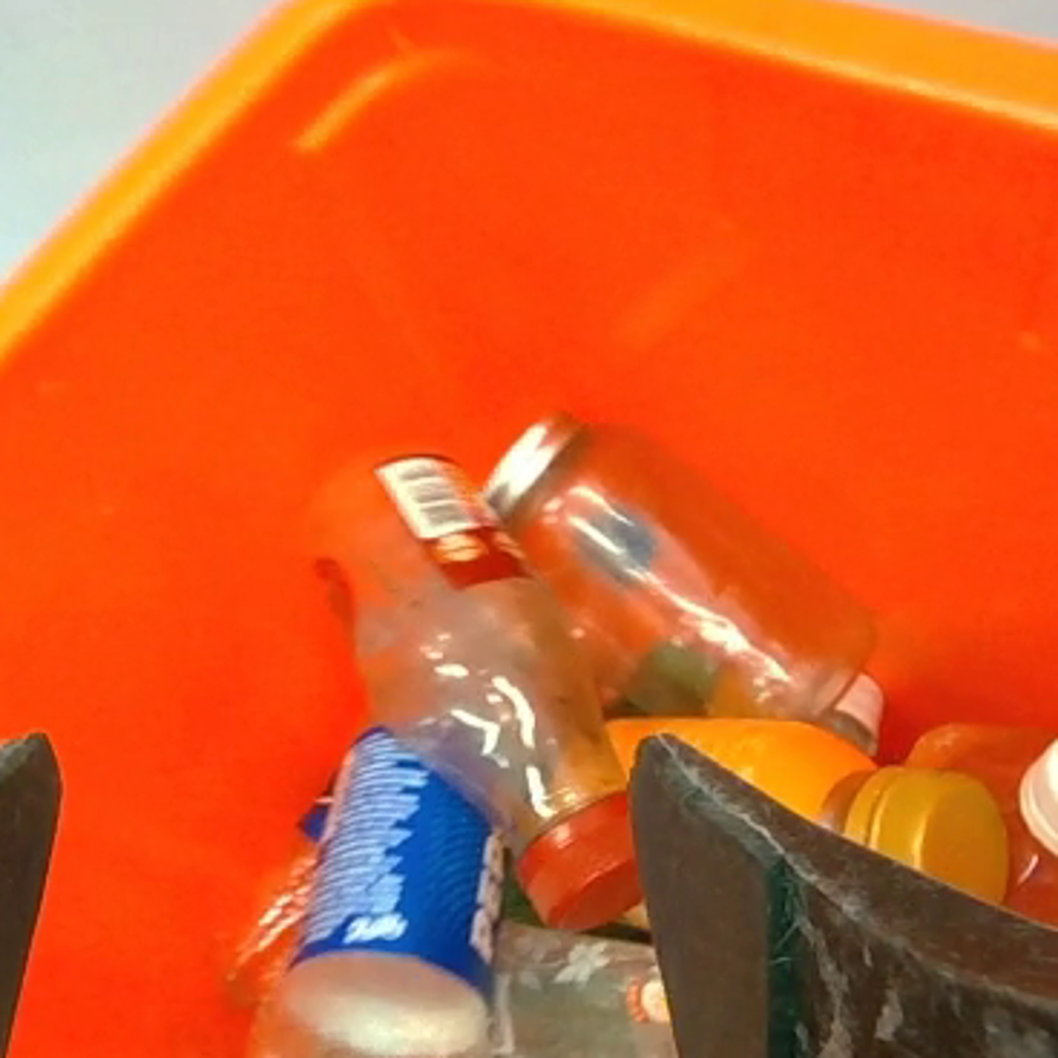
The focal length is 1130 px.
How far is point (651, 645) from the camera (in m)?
0.358
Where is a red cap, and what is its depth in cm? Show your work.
Location: (582, 881)
Edges: (564, 821), (613, 919)
Size in pixels = sqrt((613 - 564)^2 + (919 - 821)^2) = 110 px
Actual size ≈ 2.8 cm
Depth = focal length * actual size / size in pixels = 1130 * 2.8 / 110 = 28.8 cm
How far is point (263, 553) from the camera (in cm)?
34.3
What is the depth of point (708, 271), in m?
0.282
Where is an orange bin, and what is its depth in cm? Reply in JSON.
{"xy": [944, 288], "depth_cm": 23.1}
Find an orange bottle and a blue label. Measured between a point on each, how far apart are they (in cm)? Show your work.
Orange bottle: pixel (927, 820), depth ≈ 25.9 cm
Blue label: pixel (409, 866), depth ≈ 29.7 cm
Difference across the image ≈ 12.0 cm
Depth difference = 29.7 - 25.9 = 3.8 cm
Distance = sqrt(difference across the image^2 + depth difference^2) = sqrt(12.0^2 + 3.8^2) = 12.6 cm
